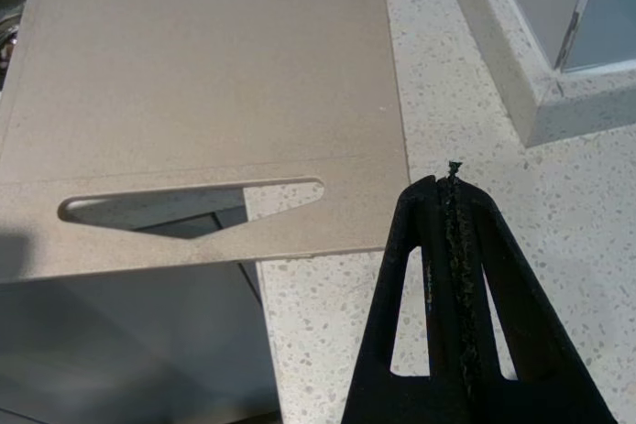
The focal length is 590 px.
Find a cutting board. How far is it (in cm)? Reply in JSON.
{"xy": [200, 77], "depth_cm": 37.5}
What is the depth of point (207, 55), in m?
0.383
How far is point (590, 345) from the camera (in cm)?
29.8
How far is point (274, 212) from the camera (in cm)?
33.0
